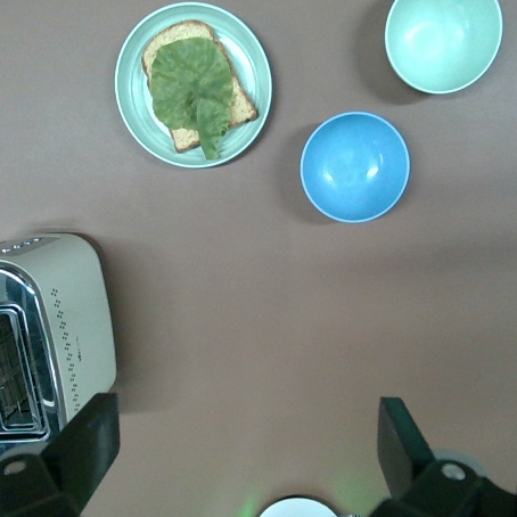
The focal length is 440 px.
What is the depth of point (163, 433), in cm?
69.5
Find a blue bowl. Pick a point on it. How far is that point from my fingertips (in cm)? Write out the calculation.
Where the fingertips would meet: at (249, 421), depth ≈ 16.4 cm
Blue bowl: at (354, 166), depth ≈ 58.2 cm
Ahead = object depth - fingertip depth = 58.2 - 16.4 = 41.8 cm
Right of the fingertips ≈ 11.3 cm
Down from the fingertips ≈ -17.8 cm
Straight-line distance = √(ahead² + right² + down²) = √(41.8² + 11.3² + (-17.8)²) = 46.8 cm
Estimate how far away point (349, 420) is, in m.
0.685
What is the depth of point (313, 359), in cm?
66.2
